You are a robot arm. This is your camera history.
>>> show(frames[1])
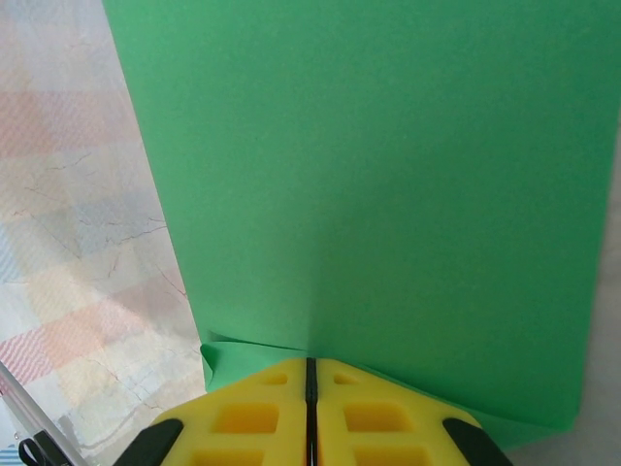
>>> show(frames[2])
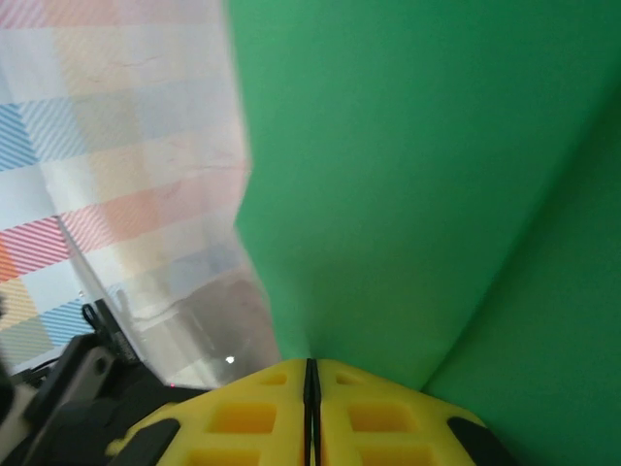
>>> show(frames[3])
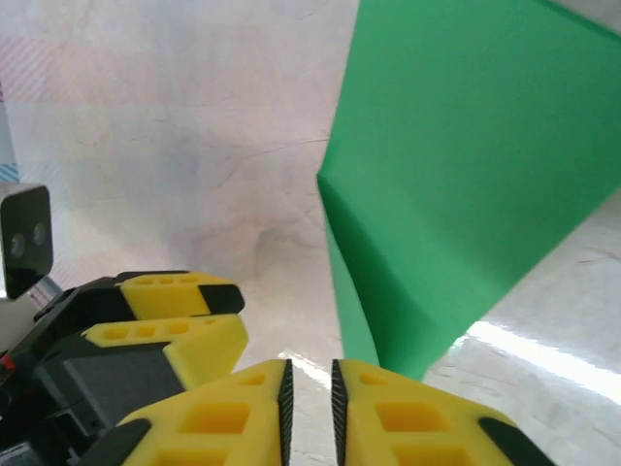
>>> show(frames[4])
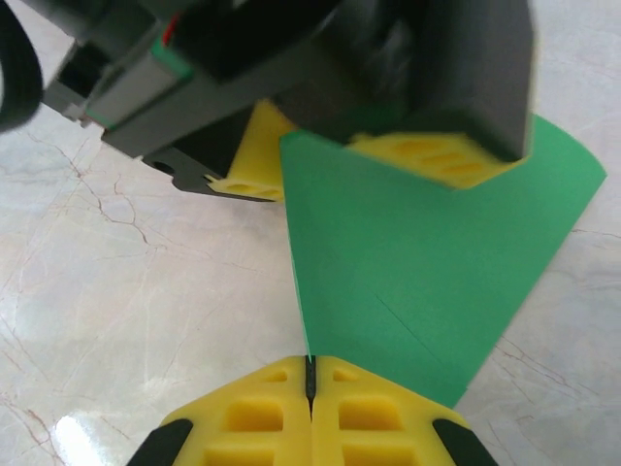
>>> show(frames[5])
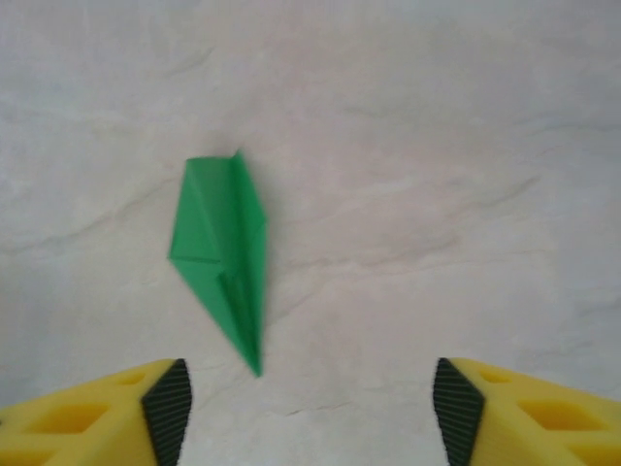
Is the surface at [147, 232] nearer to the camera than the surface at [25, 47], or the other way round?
surface at [147, 232]

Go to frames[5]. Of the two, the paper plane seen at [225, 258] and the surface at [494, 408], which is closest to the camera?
surface at [494, 408]

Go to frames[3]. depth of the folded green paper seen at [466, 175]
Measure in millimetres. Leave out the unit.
135

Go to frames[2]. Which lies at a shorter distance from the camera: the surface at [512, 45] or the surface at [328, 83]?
surface at [512, 45]

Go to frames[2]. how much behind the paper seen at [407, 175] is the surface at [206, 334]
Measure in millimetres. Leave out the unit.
113

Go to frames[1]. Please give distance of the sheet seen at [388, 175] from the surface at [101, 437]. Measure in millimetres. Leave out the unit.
296

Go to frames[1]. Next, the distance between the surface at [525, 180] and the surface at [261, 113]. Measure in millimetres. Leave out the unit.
51

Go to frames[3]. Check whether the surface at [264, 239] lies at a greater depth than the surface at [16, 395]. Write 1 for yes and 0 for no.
1

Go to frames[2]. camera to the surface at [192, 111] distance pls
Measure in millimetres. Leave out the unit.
105

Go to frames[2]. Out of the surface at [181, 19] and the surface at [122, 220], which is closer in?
surface at [181, 19]

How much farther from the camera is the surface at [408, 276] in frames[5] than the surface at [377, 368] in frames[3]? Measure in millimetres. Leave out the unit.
256

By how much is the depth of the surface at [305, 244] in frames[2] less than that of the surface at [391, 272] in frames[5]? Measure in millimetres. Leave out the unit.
258

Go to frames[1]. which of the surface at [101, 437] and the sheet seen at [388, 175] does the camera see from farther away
surface at [101, 437]

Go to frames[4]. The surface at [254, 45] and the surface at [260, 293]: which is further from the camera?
surface at [260, 293]

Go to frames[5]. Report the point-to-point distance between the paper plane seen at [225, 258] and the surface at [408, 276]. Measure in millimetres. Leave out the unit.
160

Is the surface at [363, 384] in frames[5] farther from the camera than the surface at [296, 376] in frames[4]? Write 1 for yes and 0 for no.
1

